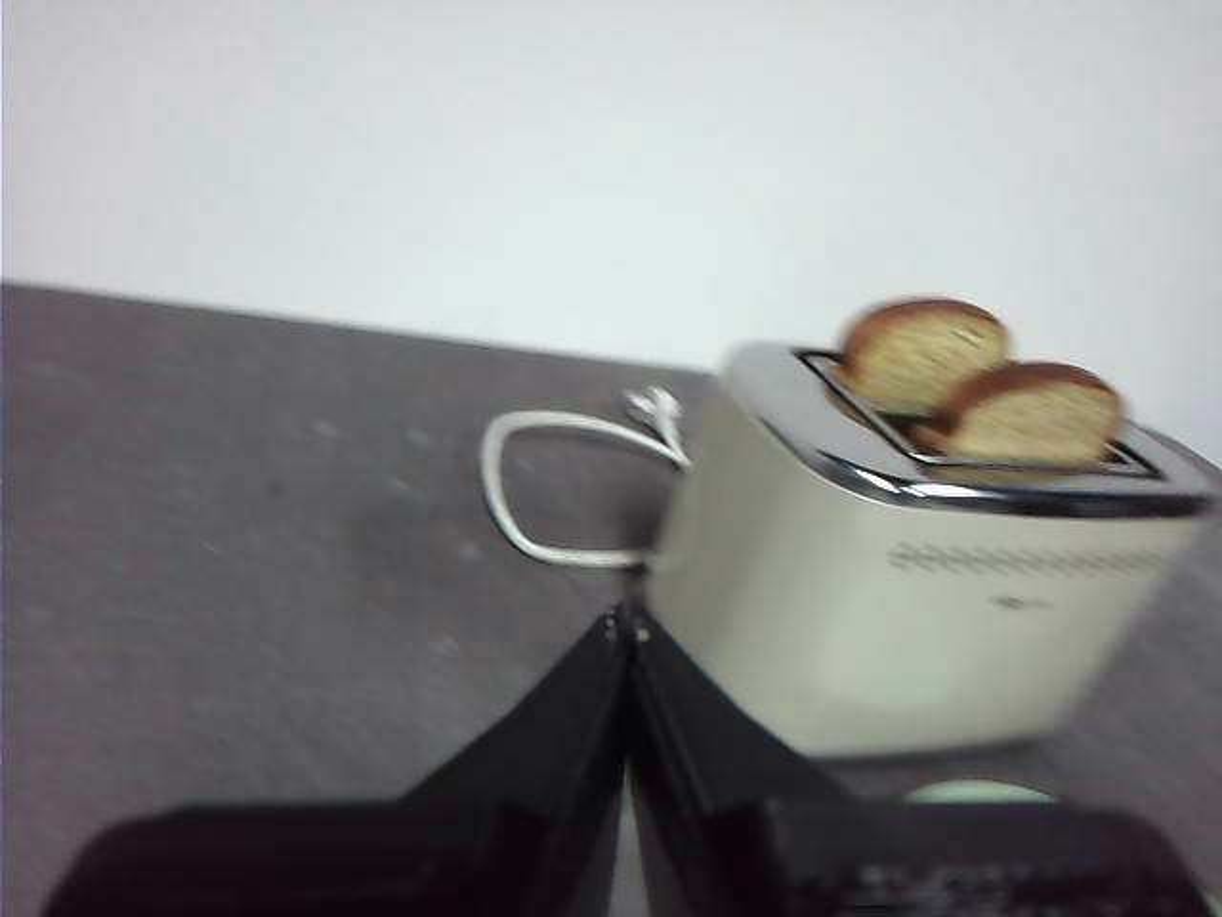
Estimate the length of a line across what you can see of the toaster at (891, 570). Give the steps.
Real size ≈ 24.7 cm
Edge pixels: (666, 518), (1131, 626)
Size in pixels = √((1131 - 666)² + (626 - 518)²) = 477 px
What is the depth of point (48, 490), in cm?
49.4
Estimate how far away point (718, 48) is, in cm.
75.4
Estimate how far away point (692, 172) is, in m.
0.808
